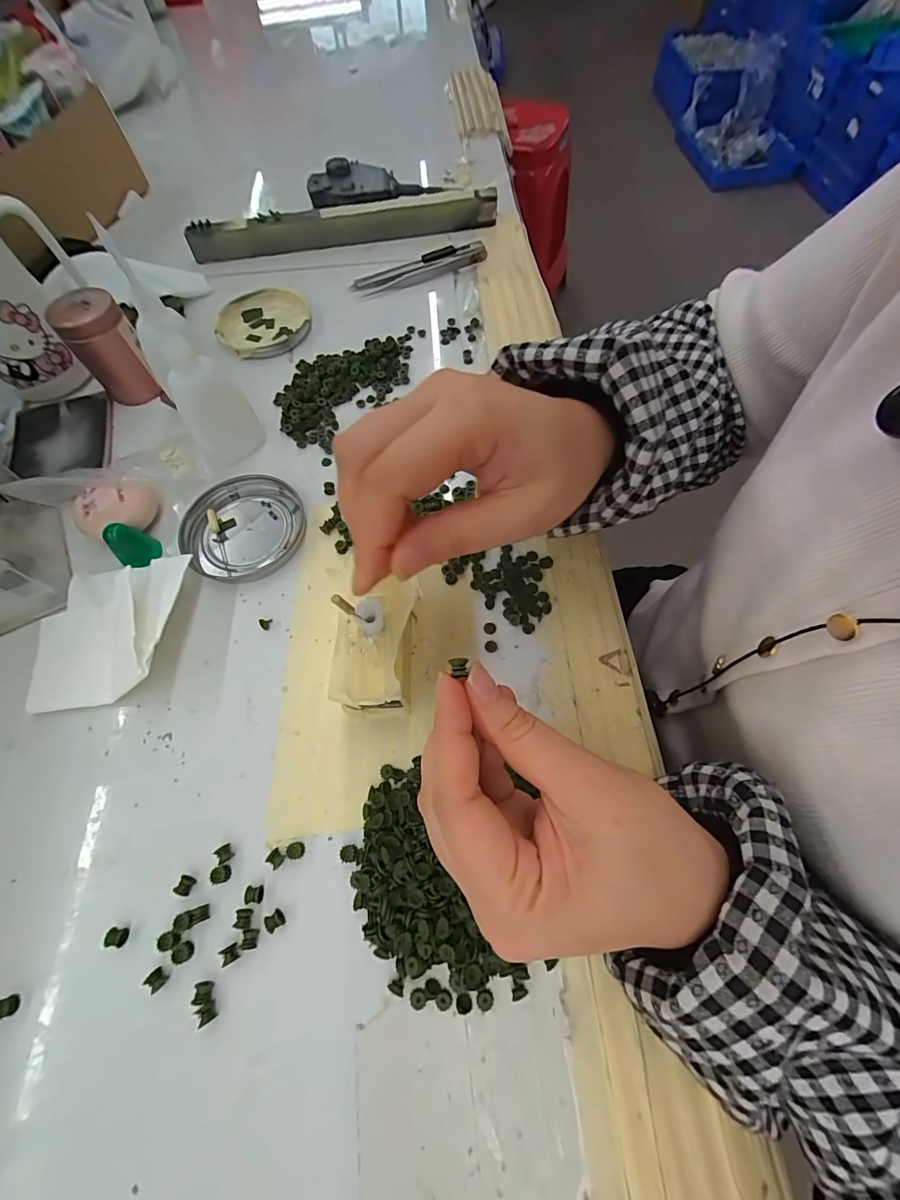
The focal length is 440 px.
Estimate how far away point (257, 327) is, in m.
0.379
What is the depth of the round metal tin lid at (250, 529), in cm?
28.9
